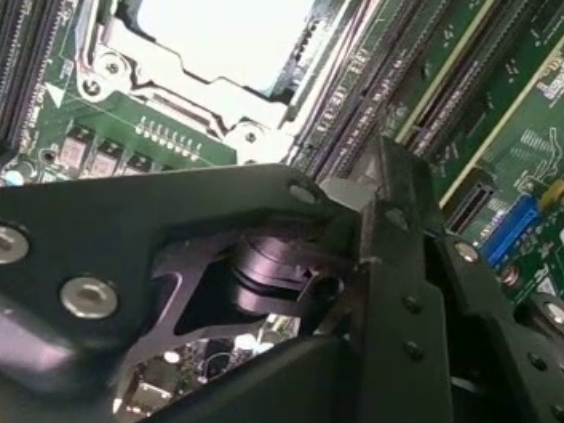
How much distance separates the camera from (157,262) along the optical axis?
0.297 feet

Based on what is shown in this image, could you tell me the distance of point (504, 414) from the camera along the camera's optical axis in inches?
3.40

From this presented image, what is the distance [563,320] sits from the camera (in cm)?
11.9

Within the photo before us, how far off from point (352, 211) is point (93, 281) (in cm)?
6.7

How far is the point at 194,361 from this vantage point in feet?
0.843

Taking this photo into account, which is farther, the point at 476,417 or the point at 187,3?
the point at 187,3

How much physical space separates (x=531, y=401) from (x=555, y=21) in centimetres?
10.7

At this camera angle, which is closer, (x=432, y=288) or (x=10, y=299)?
(x=10, y=299)

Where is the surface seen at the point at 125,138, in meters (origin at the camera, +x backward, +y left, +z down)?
(-0.214, 0.051, -0.024)

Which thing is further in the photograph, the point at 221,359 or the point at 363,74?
the point at 221,359

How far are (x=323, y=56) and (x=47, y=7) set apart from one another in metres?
0.083

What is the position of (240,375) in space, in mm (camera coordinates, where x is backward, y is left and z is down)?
(-79, 5, 20)

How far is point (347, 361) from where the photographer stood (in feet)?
0.276

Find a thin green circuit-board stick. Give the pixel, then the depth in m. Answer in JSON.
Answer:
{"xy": [504, 47], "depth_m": 0.177}

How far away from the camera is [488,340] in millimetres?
99

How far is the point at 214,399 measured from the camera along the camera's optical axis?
7.4cm

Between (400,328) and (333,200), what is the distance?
4.7cm

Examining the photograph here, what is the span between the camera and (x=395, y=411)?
0.073 meters
